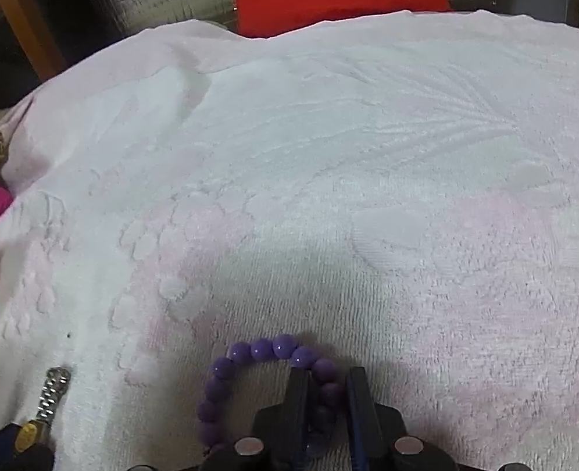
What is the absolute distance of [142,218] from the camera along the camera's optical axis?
223 mm

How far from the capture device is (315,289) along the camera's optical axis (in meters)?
0.147

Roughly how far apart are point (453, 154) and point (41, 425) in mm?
273

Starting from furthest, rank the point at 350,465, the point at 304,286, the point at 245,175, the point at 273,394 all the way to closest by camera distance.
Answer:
the point at 245,175, the point at 304,286, the point at 273,394, the point at 350,465

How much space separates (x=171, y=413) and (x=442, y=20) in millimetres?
499

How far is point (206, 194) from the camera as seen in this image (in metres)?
0.213

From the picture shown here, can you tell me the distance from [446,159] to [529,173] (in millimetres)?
46

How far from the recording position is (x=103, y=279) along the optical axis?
0.662ft

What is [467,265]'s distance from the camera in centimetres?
13.4

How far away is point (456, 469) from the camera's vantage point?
60 mm

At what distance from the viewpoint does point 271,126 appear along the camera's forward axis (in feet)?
0.824

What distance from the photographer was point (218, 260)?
0.175 meters

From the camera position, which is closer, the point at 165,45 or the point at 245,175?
the point at 245,175

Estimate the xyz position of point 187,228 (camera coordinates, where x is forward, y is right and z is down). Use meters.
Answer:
(0.198, -0.058, -0.005)

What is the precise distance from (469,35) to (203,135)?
0.302 m

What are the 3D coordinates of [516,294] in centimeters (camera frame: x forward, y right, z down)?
(11.8, 8.9, 2.1)

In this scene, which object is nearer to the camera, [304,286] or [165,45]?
[304,286]

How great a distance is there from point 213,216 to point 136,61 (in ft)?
1.265

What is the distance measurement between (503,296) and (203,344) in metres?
0.127

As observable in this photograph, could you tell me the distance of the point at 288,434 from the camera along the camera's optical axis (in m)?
0.079

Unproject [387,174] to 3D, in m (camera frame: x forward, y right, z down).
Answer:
(0.177, 0.049, -0.032)

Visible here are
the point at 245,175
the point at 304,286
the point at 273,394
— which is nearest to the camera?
the point at 273,394

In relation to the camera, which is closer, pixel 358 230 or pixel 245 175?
pixel 358 230
